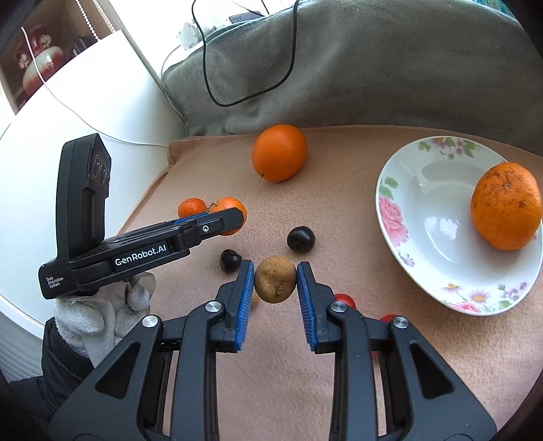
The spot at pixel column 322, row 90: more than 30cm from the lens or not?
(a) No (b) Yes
(a)
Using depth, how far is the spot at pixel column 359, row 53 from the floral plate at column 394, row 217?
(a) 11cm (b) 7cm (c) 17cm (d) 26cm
(c)
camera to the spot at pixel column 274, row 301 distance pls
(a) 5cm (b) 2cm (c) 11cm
(c)
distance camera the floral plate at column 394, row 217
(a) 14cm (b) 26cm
(a)
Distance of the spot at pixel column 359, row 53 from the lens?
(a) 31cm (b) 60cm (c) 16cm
(c)
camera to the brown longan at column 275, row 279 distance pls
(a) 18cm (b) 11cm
(b)
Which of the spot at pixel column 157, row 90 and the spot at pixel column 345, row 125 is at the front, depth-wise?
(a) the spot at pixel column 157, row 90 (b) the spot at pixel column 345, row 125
(b)
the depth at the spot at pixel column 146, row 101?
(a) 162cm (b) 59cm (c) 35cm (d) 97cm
(c)
